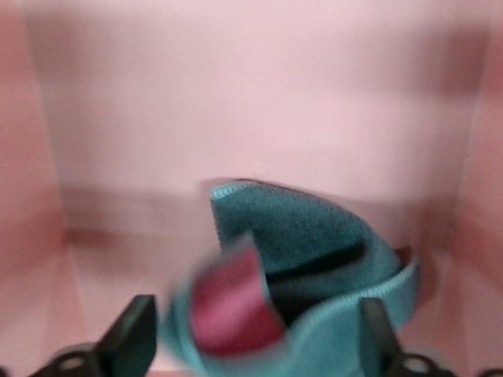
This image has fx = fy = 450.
Question: How much approach distance remains between the fingertips and the cloth seen at x=306, y=296?
Answer: roughly 44 mm

Question: aim check on the cloth seen at x=306, y=296, tolerance 10 mm
True or false?
Answer: false

